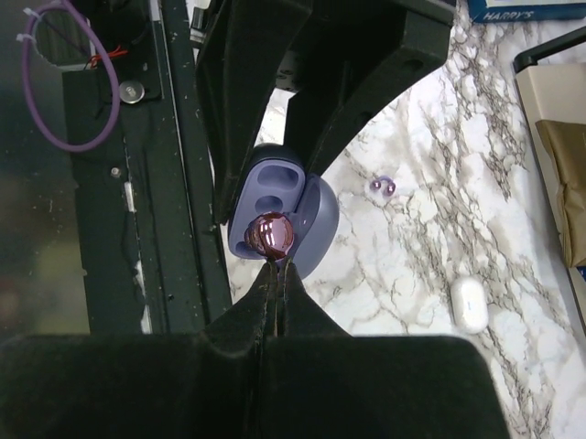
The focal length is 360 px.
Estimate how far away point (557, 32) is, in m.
0.535
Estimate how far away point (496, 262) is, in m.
0.462
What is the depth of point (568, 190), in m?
0.436
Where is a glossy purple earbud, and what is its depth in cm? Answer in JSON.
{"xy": [269, 237], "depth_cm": 13.8}
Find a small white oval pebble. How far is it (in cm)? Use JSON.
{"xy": [467, 292], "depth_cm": 42.8}
